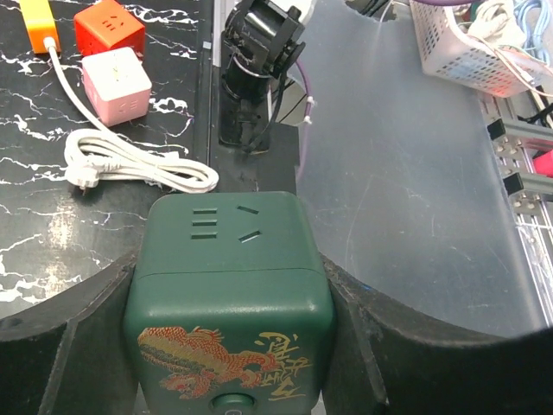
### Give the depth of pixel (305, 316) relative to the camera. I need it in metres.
0.10 metres, roughly.

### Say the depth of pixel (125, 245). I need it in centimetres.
Roughly 39 centimetres from the viewpoint.

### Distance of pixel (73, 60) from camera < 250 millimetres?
no

